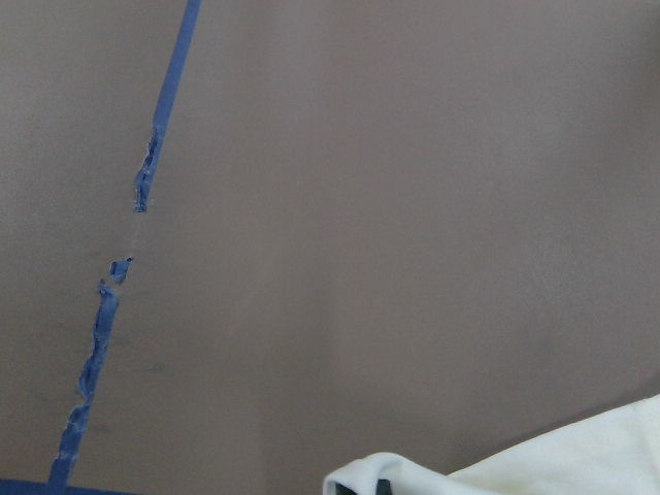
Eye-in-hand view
Camera distance of pixel (563, 39), in m? Answer in a sentence.
I'd estimate 0.32 m.
Let me know the depth of pixel (297, 421). [m] Answer in a sentence.
It's 0.23 m away.
Distance from camera to pixel (564, 63): does it exceed 0.2 m? Return a boolean.
true
